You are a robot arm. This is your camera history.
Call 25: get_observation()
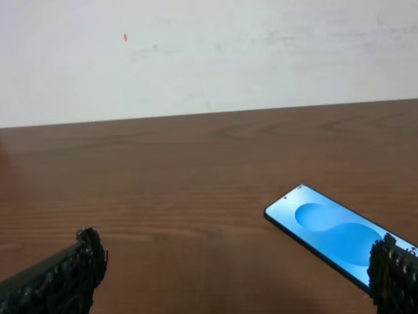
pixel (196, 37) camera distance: 543 mm.
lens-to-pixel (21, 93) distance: 627 mm.
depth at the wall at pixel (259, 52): 549 mm.
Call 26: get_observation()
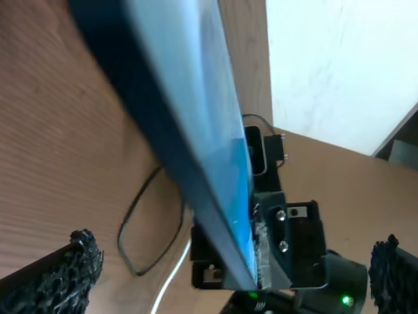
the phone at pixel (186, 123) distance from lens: 59 mm.
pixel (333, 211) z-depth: 916 mm.
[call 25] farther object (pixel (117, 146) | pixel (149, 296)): Pixel (117, 146).
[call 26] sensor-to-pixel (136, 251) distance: 422 mm.
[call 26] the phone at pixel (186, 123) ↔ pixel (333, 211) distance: 975 mm.
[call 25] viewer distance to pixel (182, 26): 535 mm.
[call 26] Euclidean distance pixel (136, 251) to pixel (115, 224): 91 mm.
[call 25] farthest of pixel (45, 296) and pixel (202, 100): Pixel (202, 100).
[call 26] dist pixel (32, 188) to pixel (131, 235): 186 mm.
